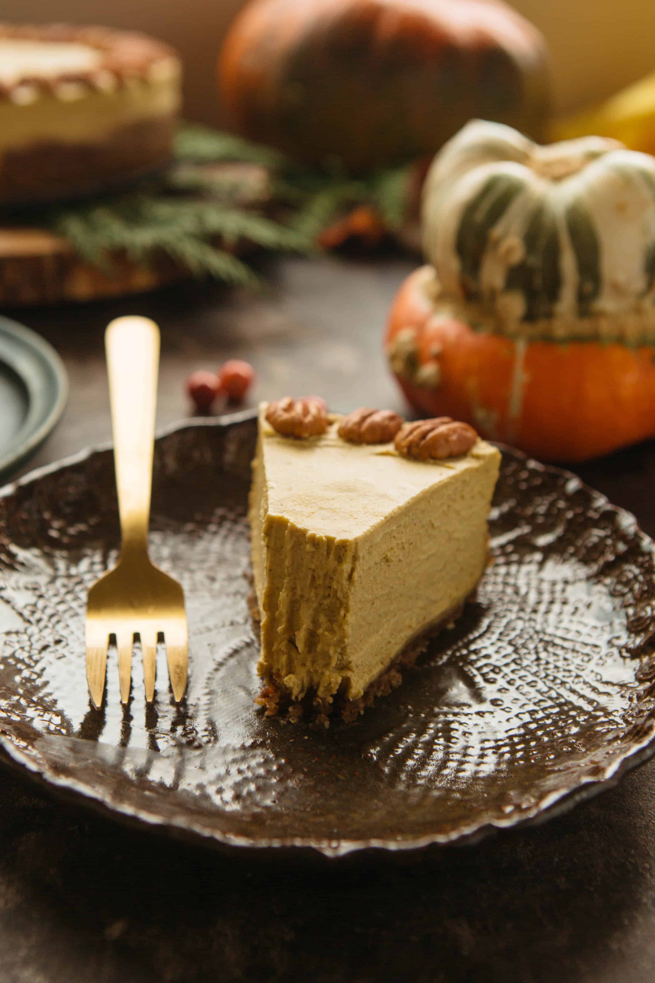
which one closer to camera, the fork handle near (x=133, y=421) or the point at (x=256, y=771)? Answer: point at (x=256, y=771)
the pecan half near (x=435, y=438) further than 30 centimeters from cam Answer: Yes
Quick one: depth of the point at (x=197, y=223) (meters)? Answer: 0.653
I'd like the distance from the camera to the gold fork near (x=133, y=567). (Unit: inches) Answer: 15.9
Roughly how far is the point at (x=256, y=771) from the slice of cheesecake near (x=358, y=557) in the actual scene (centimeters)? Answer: 6.1
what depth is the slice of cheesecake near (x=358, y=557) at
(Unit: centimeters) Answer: 36.9
